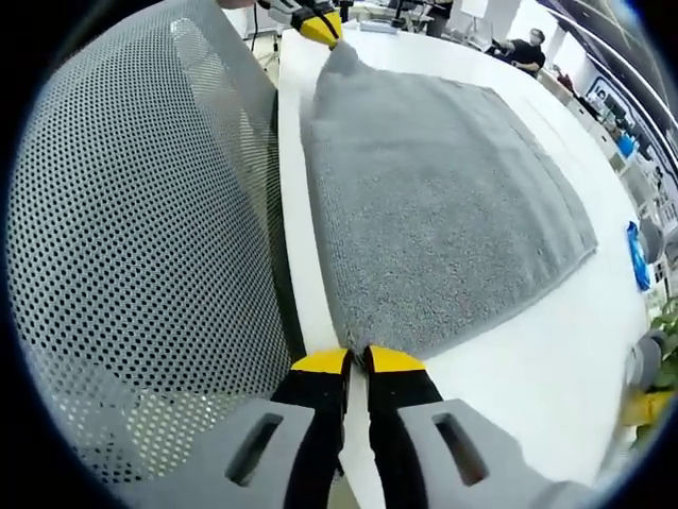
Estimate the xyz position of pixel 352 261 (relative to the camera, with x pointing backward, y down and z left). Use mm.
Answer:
(-147, 5, -9)

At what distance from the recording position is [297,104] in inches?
8.56

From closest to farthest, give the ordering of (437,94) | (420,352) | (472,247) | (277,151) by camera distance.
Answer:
(420,352) < (472,247) < (277,151) < (437,94)

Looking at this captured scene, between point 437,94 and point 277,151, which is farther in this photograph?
point 437,94

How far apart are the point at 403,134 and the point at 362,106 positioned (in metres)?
0.06

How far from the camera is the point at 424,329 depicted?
5.01 inches

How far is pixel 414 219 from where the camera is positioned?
157 mm

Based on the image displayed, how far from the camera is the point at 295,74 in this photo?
0.836 ft

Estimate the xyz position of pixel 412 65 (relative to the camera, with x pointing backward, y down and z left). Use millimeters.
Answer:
(-292, -354, -133)

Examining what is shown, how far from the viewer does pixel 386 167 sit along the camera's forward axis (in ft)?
0.58

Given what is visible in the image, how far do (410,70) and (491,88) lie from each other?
208 millimetres

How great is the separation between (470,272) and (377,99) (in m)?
0.22

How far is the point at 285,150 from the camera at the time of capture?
7.32 inches

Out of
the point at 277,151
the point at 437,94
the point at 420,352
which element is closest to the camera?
the point at 420,352

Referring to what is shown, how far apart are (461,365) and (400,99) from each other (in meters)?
0.29

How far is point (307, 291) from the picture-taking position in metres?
0.14

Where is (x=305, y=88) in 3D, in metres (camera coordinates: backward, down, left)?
(-0.234, -0.216, 0.047)

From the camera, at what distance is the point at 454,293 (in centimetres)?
13.7

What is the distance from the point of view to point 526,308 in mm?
132

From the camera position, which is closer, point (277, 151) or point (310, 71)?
point (277, 151)

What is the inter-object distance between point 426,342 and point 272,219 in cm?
14.0

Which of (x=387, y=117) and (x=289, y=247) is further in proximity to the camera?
(x=387, y=117)

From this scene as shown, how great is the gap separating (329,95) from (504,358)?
32.2 centimetres
